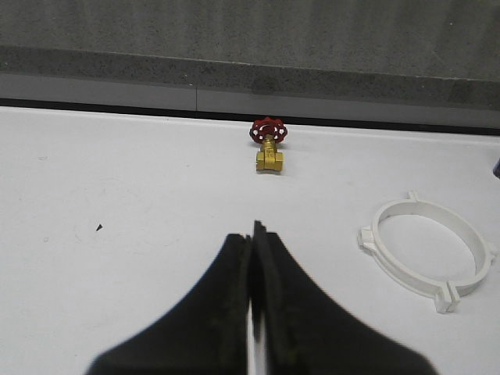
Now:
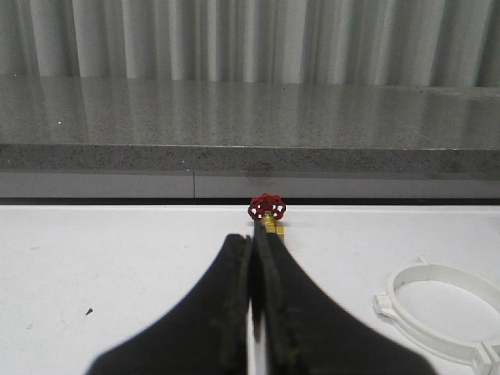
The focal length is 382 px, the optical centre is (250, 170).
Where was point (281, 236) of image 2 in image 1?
[280, 163]
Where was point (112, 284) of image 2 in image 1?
[119, 201]
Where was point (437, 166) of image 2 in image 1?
[447, 95]
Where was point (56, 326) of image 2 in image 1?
[70, 240]
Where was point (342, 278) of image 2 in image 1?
[332, 208]
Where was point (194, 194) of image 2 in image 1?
[196, 108]
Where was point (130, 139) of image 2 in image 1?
[130, 46]
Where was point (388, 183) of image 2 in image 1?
[393, 108]
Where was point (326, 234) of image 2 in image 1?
[324, 160]
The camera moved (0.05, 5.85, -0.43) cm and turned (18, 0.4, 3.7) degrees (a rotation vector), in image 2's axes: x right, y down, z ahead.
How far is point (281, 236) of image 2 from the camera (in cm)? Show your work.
Match in image 1: (280, 163)
Lens distortion: small
With the camera's turn undone = (280, 163) rotated by (-18, -0.4, -3.7) degrees = (282, 284)
Shift in y = 284 - 236 = 48 px
Pixels from centre = 284 - 170 = 114 px
Depth = (focal length * move down - pixels from centre * move ahead) / shift = (382 * 5.85 - 114 * (-0.43)) / 48 = (2234.7 - (-49.02)) / 48 = 2283.72 / 48 = 47.6 cm
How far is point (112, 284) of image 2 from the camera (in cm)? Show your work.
Match in image 1: (119, 201)
Lens distortion: small
With the camera's turn undone = (119, 201) rotated by (-18, -0.4, -3.7) degrees = (111, 339)
Shift in y = 339 - 284 = 55 px
Pixels from centre = 339 - 170 = 169 px
Depth = (focal length * move down - pixels from centre * move ahead) / shift = (382 * 5.85 - 169 * (-0.43)) / 55 = (2234.7 - (-72.67)) / 55 = 2307.37 / 55 = 42.0 cm
